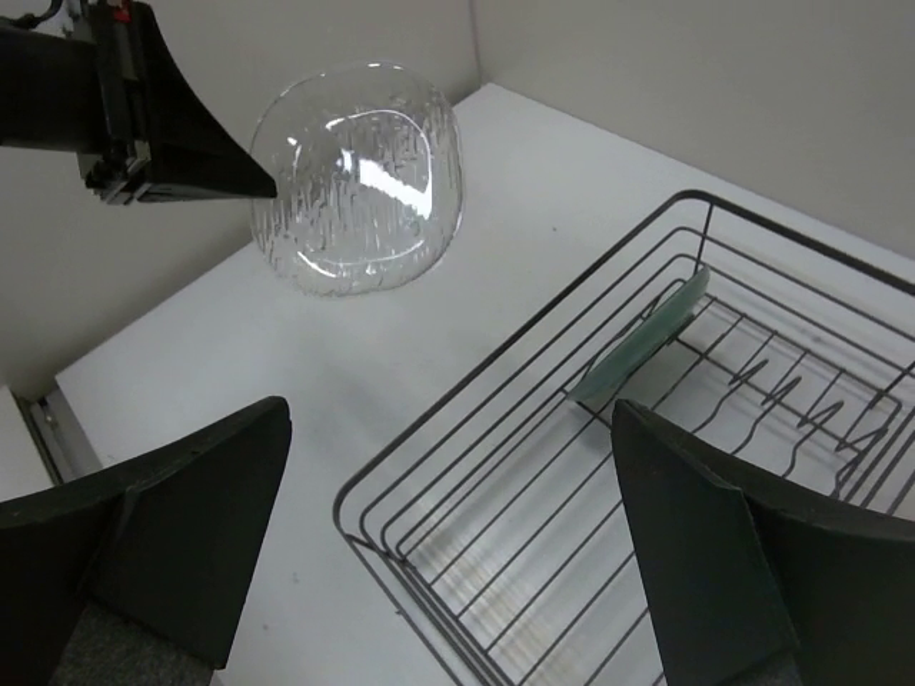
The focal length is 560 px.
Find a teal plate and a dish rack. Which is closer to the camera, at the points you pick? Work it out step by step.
Teal plate: at (672, 315), depth: about 39.3 cm
Dish rack: at (483, 520), depth: about 45.7 cm
Depths: 39.3 < 45.7
Answer: teal plate
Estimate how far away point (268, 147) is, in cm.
37.1
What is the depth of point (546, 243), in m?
0.629
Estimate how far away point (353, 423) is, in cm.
52.8
